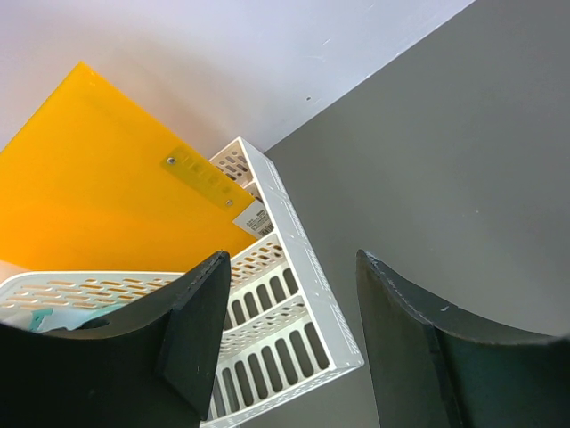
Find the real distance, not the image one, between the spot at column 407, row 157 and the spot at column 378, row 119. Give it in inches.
Straight line: 3.0 inches.
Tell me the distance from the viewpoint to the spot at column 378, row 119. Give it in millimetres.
Roughly 493 millimetres.
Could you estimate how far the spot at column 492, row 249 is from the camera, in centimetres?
Around 37.1 centimetres.
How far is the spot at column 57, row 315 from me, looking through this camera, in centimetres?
Close to 37.3 centimetres.
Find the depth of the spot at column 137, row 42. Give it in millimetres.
Approximately 375 millimetres.
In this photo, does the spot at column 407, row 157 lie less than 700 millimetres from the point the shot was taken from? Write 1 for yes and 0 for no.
1
